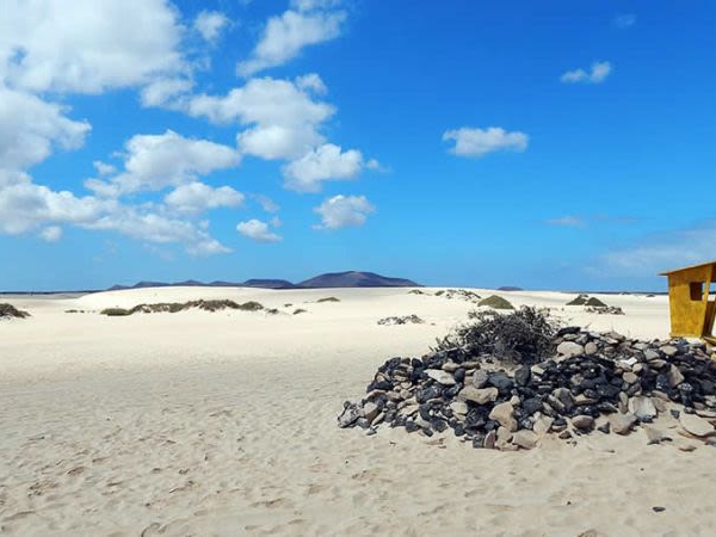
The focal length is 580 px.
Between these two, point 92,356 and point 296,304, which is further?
point 296,304

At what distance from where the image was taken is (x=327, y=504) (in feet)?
19.6

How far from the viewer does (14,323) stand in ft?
91.5

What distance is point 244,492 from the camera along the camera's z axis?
6345 millimetres

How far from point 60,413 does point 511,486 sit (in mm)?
7916

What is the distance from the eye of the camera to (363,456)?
759 cm

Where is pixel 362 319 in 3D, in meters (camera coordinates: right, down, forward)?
(0.20, 2.65, 30.47)

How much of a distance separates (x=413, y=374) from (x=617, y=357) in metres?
3.34

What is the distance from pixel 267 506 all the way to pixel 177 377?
29.2 ft

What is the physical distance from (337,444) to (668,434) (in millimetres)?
4436

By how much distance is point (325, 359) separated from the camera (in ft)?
55.0

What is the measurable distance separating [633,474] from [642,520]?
126 cm

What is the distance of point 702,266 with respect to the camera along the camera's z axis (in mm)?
13427

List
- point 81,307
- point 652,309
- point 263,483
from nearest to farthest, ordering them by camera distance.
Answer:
point 263,483, point 652,309, point 81,307

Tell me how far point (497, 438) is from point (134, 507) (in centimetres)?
453

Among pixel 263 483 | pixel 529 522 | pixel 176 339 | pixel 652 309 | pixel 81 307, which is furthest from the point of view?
pixel 81 307

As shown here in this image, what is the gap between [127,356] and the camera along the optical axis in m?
18.2

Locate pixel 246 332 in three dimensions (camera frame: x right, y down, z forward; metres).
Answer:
(-4.85, 2.78, 25.24)

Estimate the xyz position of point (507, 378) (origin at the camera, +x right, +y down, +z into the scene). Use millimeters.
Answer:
(2222, 1644, 8763)

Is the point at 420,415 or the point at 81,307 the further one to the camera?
the point at 81,307

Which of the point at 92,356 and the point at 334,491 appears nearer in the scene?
the point at 334,491

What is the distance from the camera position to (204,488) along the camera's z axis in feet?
21.2

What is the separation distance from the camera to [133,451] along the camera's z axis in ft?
25.9
